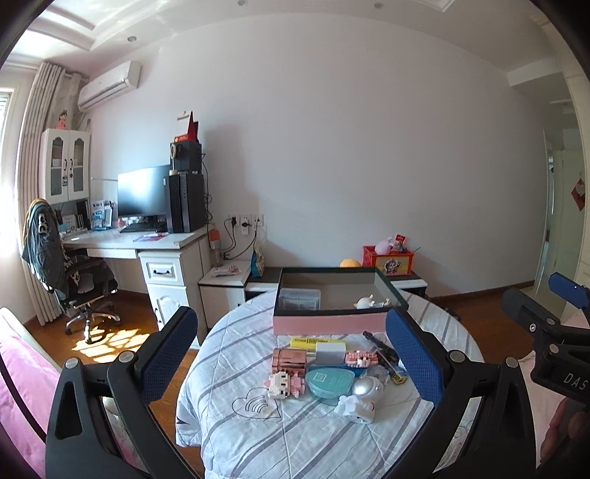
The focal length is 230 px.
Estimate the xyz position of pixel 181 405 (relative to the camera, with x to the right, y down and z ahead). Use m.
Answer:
(-0.176, 0.266, 0.268)

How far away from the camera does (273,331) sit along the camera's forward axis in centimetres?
43.0

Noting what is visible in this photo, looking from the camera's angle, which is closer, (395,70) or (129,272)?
(395,70)

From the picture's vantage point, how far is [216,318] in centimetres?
136.5

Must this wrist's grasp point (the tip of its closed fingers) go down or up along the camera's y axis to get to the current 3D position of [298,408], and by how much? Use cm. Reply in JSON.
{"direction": "down", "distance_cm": 19.2}

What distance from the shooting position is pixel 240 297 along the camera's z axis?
1.305m

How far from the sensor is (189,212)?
1270 millimetres

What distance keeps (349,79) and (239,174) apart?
111.1 centimetres

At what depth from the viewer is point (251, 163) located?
4.939ft

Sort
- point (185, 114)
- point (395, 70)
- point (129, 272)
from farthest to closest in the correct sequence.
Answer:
1. point (129, 272)
2. point (395, 70)
3. point (185, 114)

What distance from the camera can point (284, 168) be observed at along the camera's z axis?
1.508m

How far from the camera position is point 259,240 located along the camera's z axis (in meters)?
1.617

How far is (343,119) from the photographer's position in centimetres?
141.9

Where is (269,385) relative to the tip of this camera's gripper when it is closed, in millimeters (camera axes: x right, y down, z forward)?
(-28, 172, 151)

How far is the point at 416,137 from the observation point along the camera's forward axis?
1.418 meters

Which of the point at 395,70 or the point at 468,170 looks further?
the point at 468,170

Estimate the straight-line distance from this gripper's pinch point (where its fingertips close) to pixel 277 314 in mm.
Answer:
307

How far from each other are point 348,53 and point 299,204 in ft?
4.310

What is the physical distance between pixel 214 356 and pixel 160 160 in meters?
1.683

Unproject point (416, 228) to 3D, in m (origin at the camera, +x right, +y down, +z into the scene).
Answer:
(0.991, -0.107, 1.571)

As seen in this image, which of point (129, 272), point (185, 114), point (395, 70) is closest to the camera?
point (185, 114)

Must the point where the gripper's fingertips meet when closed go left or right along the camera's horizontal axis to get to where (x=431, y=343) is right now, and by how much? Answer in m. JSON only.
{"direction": "right", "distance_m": 0.058}

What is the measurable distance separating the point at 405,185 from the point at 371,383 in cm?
159.7

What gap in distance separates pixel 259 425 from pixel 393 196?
5.368ft

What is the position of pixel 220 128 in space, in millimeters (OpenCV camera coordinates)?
(-503, -827, 1452)

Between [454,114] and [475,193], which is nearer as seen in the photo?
[454,114]

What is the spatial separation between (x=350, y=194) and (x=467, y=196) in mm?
1107
